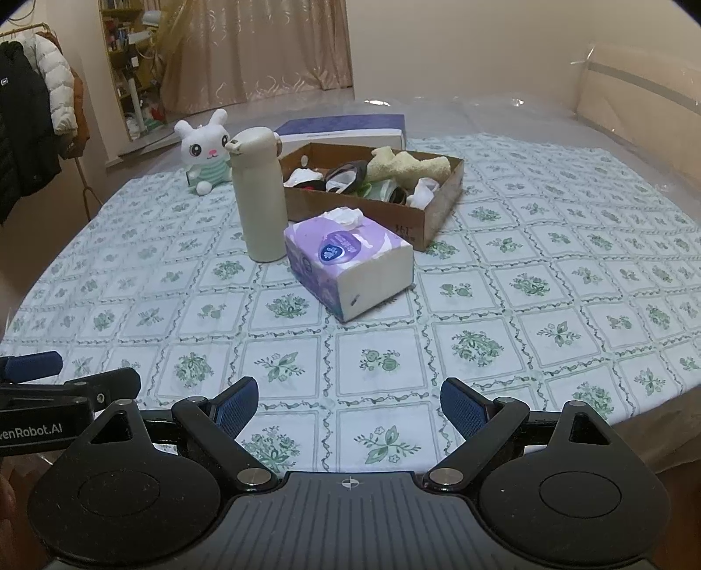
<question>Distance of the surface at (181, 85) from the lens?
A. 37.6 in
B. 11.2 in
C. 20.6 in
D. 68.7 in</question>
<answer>D</answer>
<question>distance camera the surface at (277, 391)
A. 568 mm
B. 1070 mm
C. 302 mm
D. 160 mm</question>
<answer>C</answer>
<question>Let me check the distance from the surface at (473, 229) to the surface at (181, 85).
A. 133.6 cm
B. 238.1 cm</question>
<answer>B</answer>
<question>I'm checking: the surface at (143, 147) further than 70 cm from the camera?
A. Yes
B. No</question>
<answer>A</answer>
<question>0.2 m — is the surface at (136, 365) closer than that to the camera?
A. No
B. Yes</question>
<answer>A</answer>
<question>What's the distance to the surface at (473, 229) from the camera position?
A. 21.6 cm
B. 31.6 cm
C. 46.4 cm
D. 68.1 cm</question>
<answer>C</answer>
